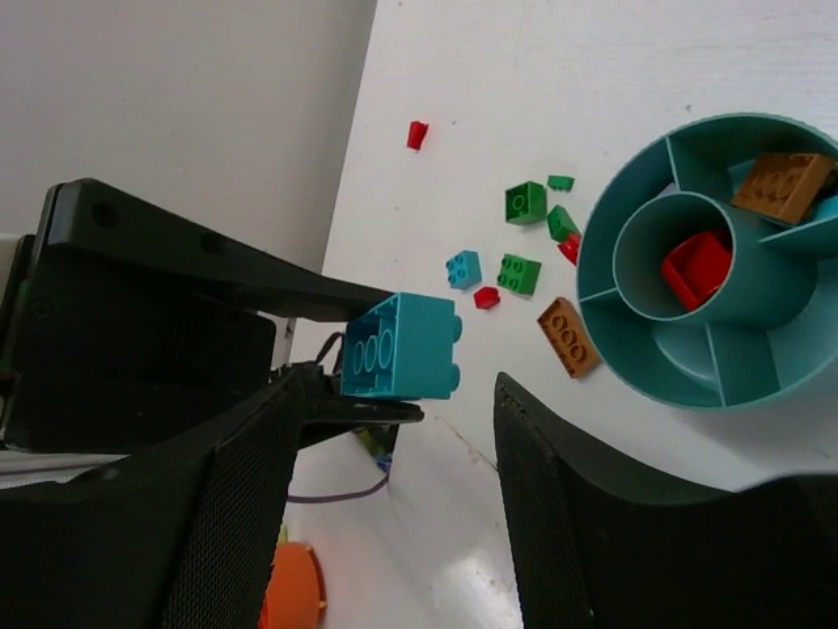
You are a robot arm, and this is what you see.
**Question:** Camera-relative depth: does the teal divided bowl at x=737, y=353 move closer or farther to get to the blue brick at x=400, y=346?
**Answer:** closer

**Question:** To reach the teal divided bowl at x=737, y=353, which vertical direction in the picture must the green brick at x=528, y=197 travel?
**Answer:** down

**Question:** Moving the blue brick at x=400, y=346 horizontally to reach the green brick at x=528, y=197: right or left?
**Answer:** right

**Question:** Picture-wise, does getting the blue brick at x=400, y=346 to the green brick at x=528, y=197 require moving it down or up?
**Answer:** up

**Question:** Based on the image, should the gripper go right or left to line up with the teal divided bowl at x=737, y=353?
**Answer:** right

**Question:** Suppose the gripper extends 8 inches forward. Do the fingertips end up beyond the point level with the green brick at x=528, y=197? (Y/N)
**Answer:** N

